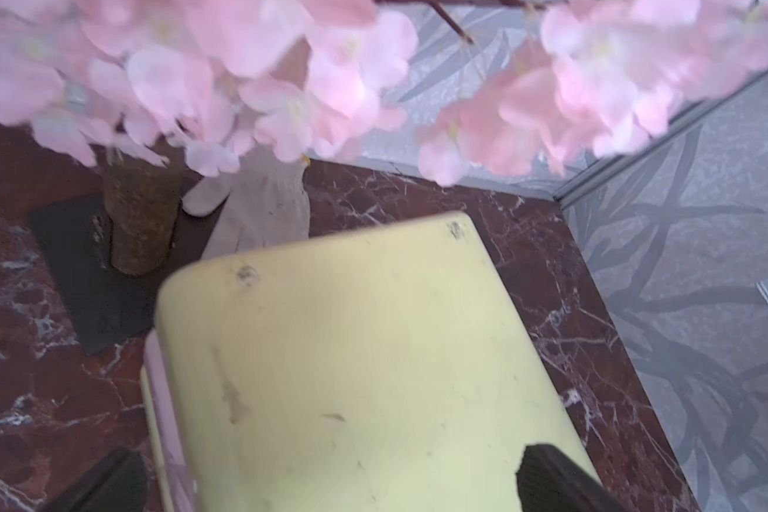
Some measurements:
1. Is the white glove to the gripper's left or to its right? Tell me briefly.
Left, as far as I can tell.
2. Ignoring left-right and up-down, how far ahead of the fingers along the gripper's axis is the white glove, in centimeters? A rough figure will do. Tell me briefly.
Roughly 36 cm.
